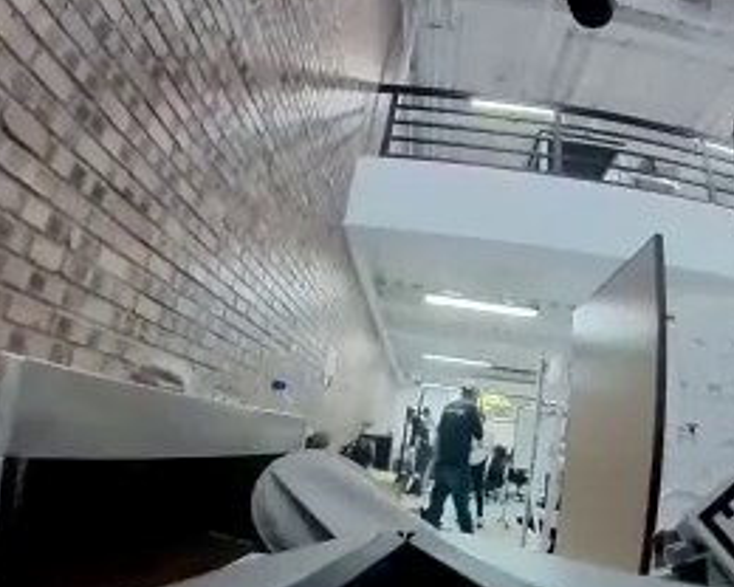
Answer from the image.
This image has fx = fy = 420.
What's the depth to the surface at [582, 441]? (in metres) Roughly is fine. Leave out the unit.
1.63
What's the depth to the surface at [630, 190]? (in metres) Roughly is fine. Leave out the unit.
2.90
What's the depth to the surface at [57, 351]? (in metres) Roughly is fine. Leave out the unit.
0.81
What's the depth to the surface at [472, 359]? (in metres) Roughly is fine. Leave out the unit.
5.26
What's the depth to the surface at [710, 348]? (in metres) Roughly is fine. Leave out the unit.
1.77
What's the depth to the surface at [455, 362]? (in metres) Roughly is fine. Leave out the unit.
5.30
